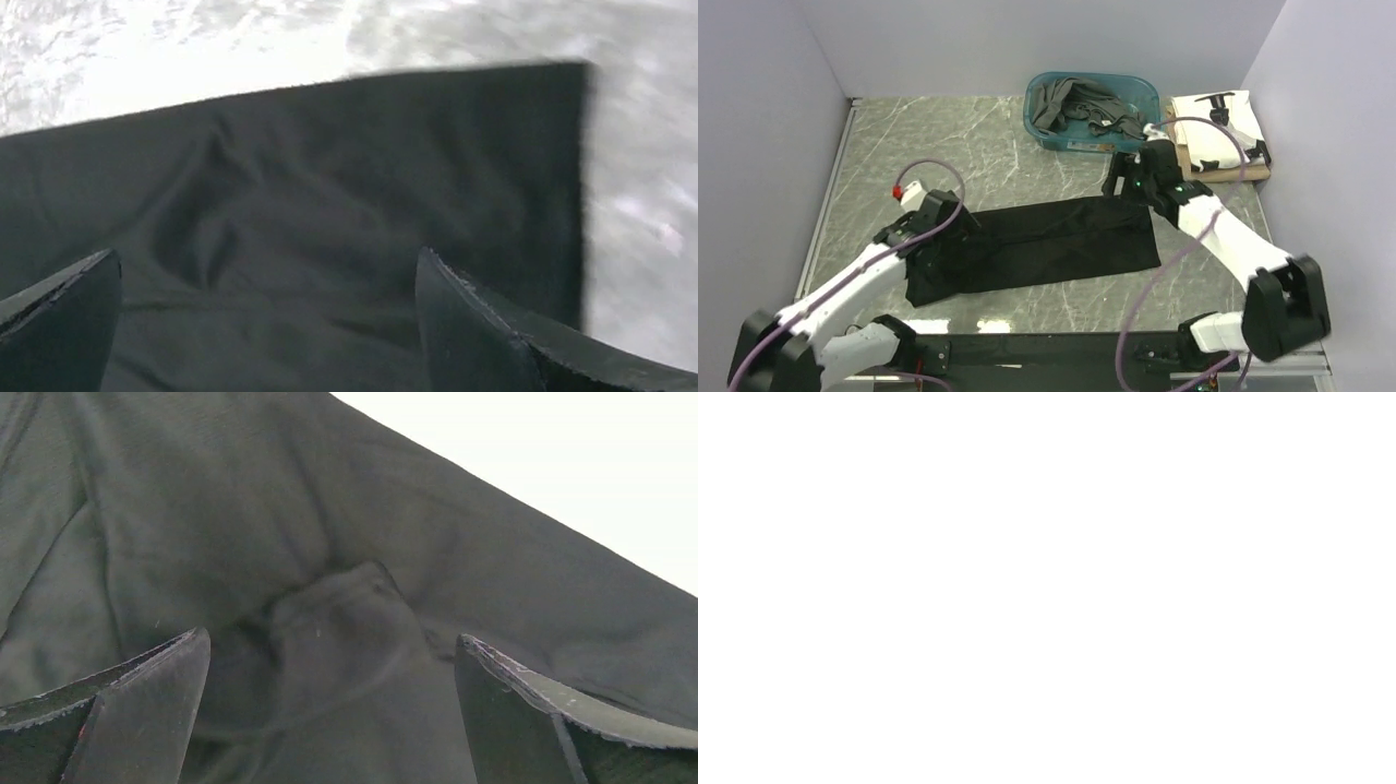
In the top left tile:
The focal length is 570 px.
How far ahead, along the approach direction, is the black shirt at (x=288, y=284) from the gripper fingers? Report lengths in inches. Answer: 2.4
